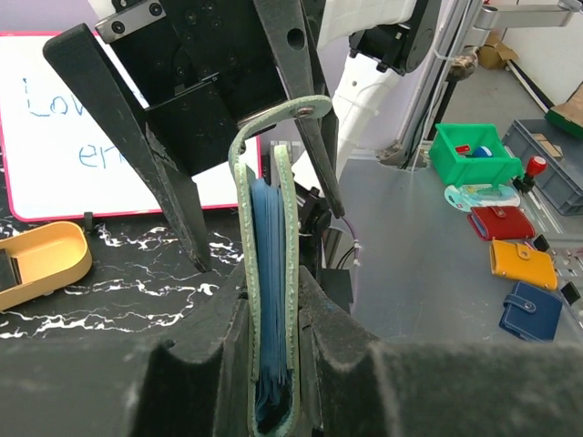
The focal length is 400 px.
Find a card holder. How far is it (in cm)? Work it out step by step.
Location: (521, 263)
Edges: (490, 254), (555, 272)
Size in the image = √((555 − 490)² + (272 − 254)²) = 67 px
Actual size ≈ 11.5 cm
Depth = focal length × actual size ÷ size in the image = 400 × 11.5 ÷ 67 = 68.7 cm
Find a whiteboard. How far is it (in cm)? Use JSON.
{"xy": [70, 177], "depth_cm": 65.3}
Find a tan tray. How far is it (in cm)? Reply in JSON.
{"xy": [49, 249], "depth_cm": 63.1}
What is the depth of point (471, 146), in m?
0.879
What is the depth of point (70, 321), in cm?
56.1
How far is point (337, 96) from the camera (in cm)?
52.8
